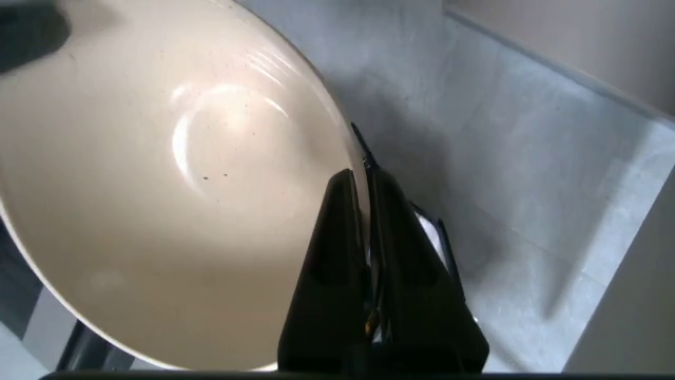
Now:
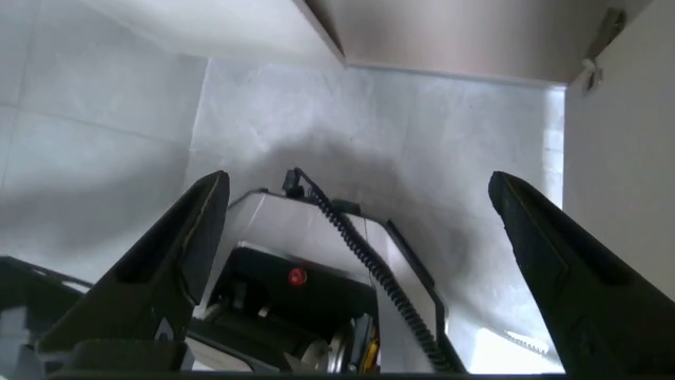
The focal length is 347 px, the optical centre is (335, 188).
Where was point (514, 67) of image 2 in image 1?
[652, 89]
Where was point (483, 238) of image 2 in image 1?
[511, 252]
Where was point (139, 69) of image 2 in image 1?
out of view
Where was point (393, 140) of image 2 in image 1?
[455, 117]
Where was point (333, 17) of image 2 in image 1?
out of view
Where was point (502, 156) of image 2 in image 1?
[567, 175]
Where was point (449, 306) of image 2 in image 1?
hidden
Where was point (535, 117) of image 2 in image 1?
[624, 146]
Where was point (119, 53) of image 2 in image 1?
out of view
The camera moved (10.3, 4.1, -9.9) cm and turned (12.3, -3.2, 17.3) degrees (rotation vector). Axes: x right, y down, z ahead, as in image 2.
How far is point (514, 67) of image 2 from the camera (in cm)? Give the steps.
Same point in image 1: (652, 89)
Lens distortion: small
With the camera's turn undone = (652, 89) rotated by (-12.3, 3.2, -17.3) degrees = (633, 72)
Disparity in x = 633 − 514 = 119 px
Pixels from centre = 633 − 335 = 298 px
Depth = (focal length × move right − pixels from centre × move ahead) / disparity = (347 × 10.3 − 298 × (-9.9)) / 119 = (3574.1 − (-2950.2)) / 119 = 6524.3 / 119 = 54.8 cm
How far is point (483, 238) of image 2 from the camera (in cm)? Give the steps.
Same point in image 1: (511, 252)
Lens distortion: small
With the camera's turn undone = (511, 252) rotated by (-12.3, 3.2, -17.3) degrees = (569, 271)
Disparity in x = 569 − 483 = 86 px
Pixels from centre = 569 − 335 = 234 px
Depth = (focal length × move right − pixels from centre × move ahead) / disparity = (347 × 10.3 − 234 × (-9.9)) / 86 = (3574.1 − (-2316.6)) / 86 = 5890.7 / 86 = 68.5 cm
